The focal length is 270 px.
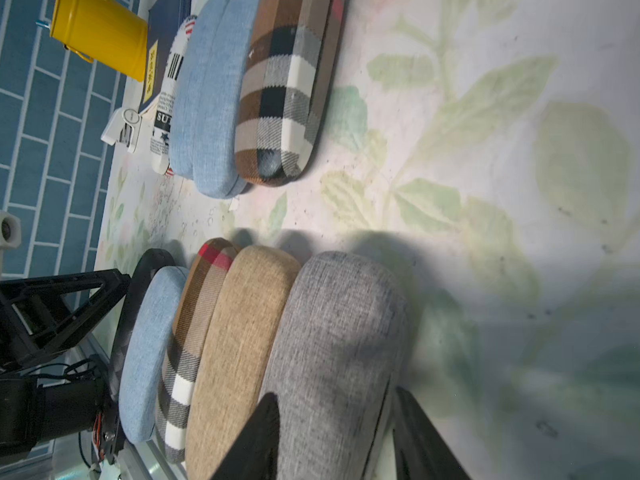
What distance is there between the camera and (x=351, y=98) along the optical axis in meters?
0.18

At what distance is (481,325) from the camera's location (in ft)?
0.35

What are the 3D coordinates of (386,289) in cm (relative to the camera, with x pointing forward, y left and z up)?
(10.9, -2.8, -1.9)

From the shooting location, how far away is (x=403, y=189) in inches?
5.57

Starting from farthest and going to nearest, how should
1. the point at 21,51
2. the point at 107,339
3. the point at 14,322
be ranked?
the point at 21,51 → the point at 107,339 → the point at 14,322

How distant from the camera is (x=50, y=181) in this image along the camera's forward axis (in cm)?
59.0

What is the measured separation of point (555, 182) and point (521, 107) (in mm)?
34

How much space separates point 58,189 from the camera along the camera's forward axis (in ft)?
1.97

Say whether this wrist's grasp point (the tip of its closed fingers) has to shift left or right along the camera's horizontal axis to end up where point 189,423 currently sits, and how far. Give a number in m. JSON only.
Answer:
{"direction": "left", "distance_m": 0.091}

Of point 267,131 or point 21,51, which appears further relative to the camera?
point 21,51

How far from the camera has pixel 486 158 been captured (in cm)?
11.7

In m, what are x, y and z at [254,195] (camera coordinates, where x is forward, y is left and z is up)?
(0.235, 0.055, 0.035)

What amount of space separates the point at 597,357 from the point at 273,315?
0.13m

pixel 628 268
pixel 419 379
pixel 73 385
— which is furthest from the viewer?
pixel 73 385

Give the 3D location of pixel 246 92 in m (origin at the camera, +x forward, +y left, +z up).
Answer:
(0.188, 0.049, 0.092)

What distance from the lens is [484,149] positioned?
0.12 meters

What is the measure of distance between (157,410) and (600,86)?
0.31m

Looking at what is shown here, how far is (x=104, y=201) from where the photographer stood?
65.5 cm

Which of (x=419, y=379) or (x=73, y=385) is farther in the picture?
(x=73, y=385)

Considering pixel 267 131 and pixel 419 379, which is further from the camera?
pixel 267 131

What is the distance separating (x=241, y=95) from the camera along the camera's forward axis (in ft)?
0.64

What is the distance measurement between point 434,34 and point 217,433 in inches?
9.29

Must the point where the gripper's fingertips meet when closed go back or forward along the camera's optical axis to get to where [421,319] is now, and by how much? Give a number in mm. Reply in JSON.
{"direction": "forward", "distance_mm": 32}

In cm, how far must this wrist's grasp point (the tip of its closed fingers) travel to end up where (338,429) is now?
1.5

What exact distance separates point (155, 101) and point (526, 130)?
1.573ft

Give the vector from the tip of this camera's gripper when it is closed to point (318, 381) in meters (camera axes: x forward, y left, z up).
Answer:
(0.015, 0.006, 0.000)
